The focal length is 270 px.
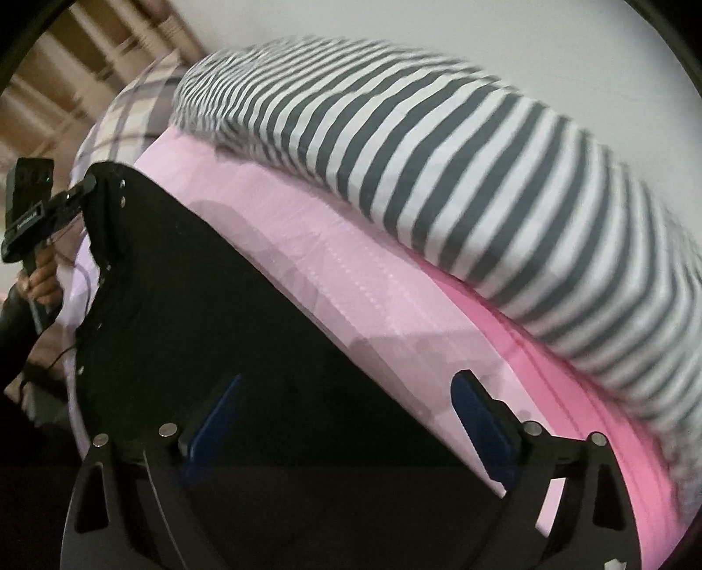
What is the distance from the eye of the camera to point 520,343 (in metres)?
0.13

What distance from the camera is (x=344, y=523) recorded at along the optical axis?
114 mm

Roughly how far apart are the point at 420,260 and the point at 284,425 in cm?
13.1

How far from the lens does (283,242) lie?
0.630 ft

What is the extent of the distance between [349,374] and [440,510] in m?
0.10

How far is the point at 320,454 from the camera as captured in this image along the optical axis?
0.14 metres

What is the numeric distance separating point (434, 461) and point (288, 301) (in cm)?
13.3

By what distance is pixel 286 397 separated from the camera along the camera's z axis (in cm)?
15.2

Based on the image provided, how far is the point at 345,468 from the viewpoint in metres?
0.13

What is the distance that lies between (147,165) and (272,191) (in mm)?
351

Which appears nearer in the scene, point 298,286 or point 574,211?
point 574,211

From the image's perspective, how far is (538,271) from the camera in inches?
3.62

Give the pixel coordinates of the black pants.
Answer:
[184, 307]

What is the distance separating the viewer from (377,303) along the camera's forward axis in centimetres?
16.1

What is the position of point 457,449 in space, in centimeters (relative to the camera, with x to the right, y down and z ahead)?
(5.8, 8.4, 12.3)

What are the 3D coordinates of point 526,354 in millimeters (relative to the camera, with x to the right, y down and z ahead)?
(101, 33, 130)

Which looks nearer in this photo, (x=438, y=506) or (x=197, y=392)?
(x=438, y=506)
